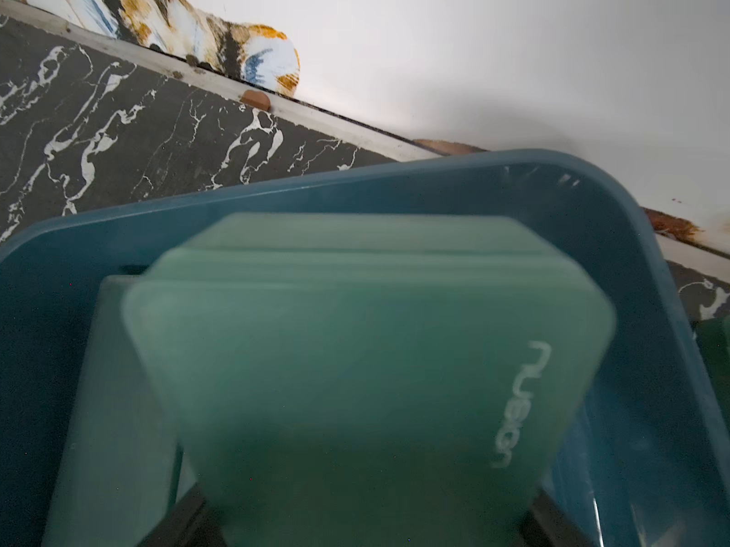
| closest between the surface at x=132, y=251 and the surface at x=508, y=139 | The surface at x=132, y=251 |
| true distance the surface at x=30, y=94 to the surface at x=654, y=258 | 50.4 cm |
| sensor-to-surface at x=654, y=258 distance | 13.7 cm |
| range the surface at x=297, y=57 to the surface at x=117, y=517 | 31.3 cm |
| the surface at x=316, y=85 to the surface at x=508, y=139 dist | 16.7 cm |
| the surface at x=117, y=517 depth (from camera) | 16.3 cm |
